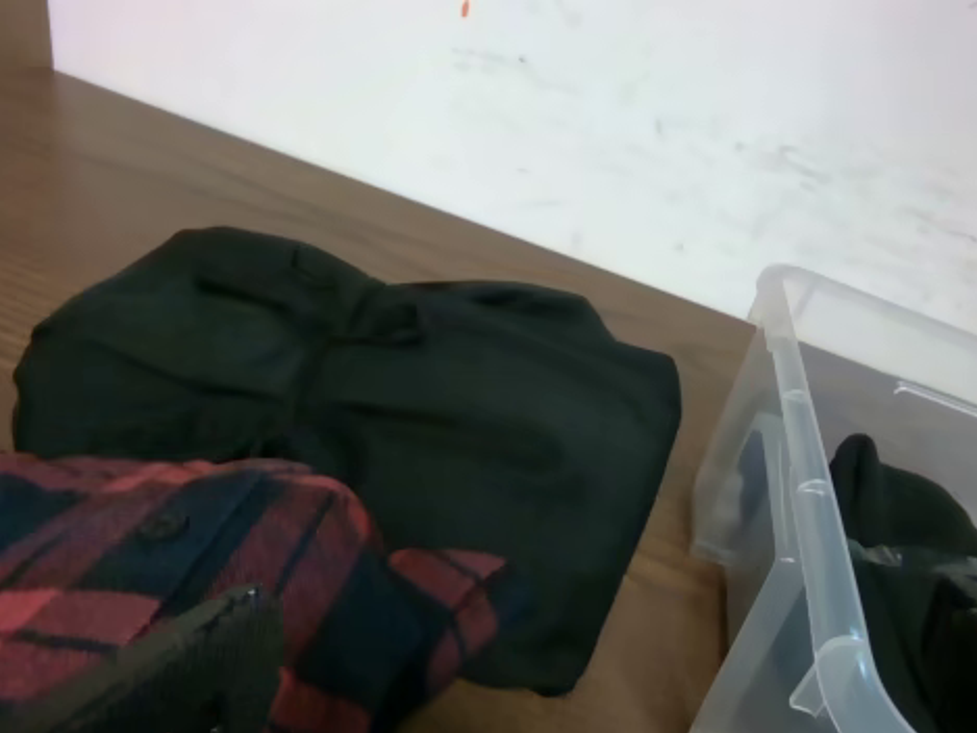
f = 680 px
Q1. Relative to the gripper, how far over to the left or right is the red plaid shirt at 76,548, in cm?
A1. 13 cm to the left

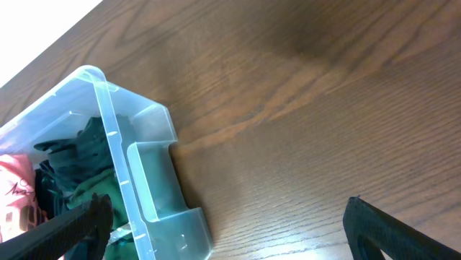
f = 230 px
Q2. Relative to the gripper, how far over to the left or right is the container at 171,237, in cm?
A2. 6 cm to the left

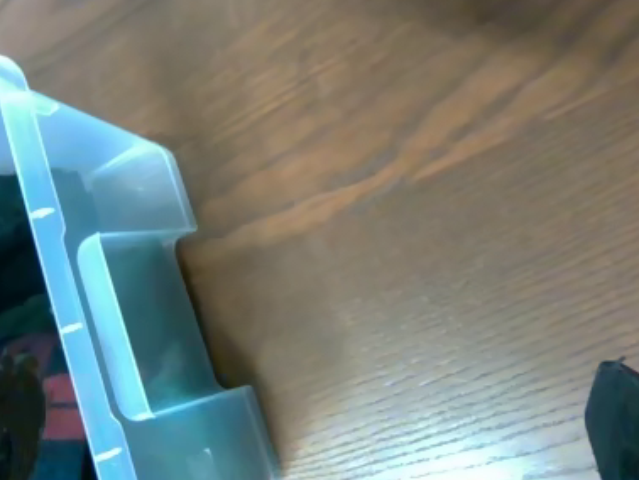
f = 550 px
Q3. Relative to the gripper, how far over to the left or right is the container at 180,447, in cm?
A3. 6 cm to the left

